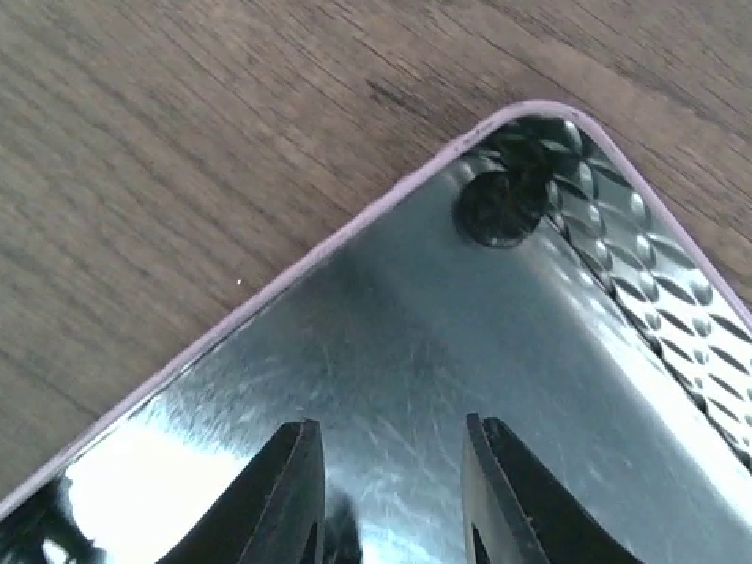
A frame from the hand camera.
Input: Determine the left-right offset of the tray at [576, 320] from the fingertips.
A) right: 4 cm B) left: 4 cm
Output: A
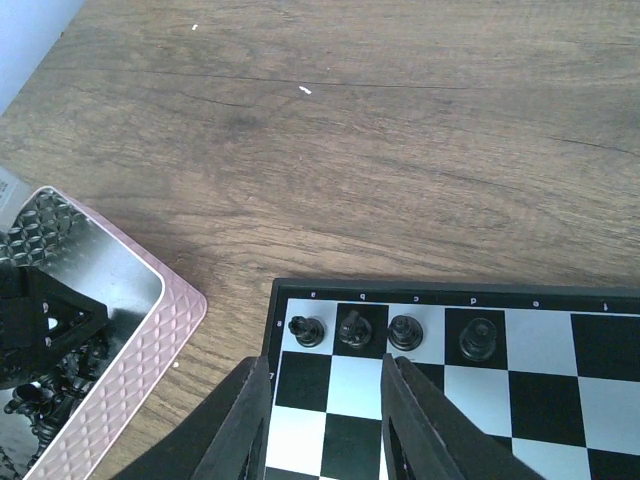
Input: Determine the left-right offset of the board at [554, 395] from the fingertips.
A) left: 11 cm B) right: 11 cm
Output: B
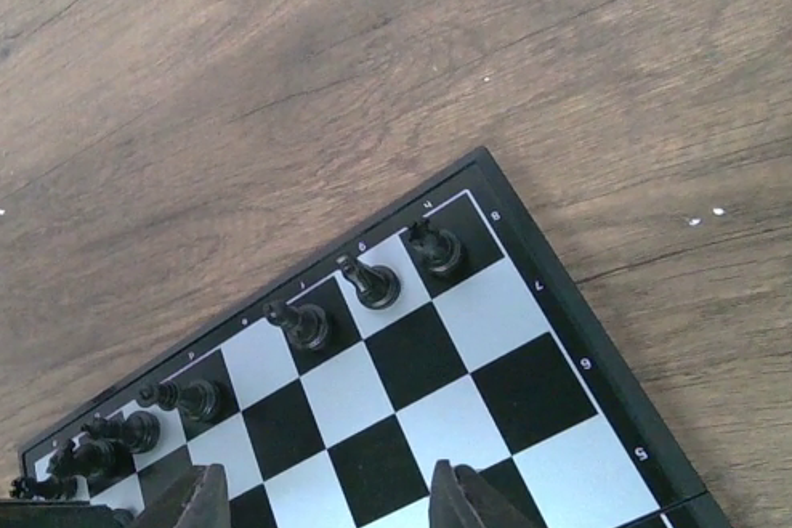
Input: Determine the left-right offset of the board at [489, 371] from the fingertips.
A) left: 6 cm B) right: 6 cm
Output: B
